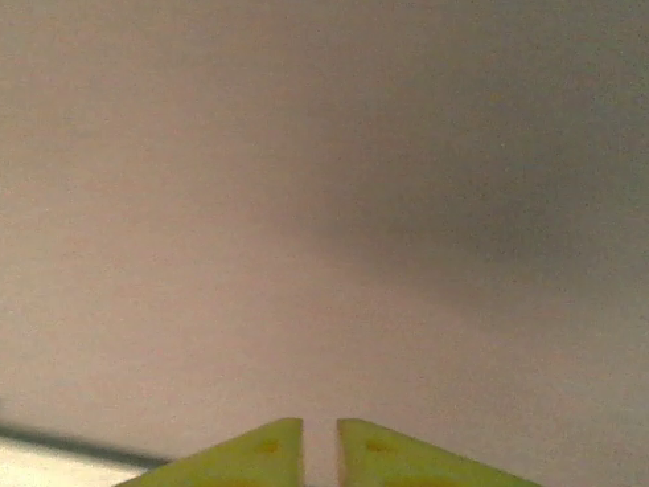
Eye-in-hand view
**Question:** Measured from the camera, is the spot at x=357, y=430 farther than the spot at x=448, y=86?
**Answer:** No

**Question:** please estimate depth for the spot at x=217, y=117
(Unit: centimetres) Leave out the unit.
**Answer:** 13.4

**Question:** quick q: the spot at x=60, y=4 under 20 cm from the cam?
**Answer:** Yes

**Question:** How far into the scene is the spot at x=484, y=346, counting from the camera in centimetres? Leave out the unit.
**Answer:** 14.9

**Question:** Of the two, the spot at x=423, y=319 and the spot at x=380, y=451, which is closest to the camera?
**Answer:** spot at x=380, y=451

